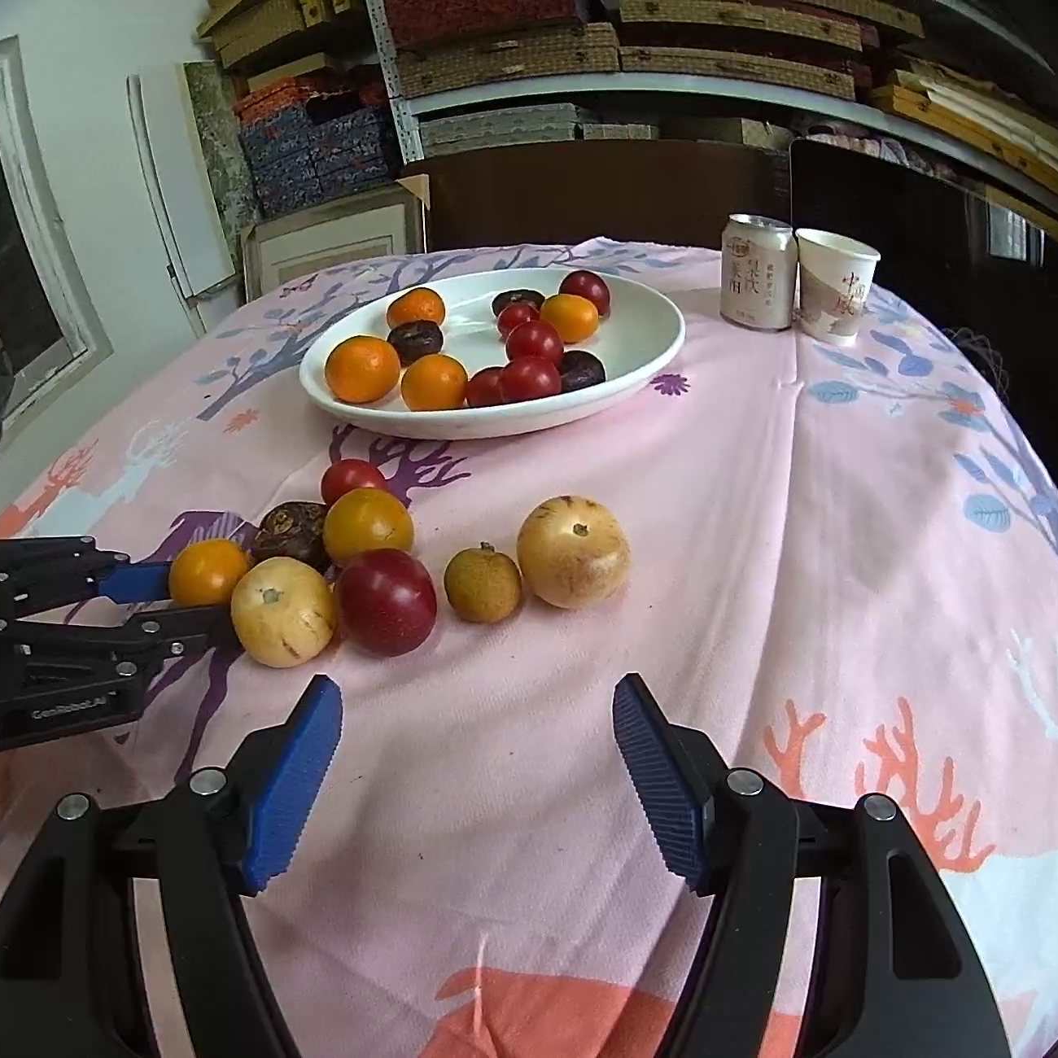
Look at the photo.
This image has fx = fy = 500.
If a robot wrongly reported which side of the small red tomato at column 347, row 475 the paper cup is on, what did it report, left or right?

left

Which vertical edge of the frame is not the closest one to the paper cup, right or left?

left

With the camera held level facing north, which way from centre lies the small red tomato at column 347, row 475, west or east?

west

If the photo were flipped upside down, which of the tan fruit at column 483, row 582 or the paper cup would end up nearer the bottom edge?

the paper cup

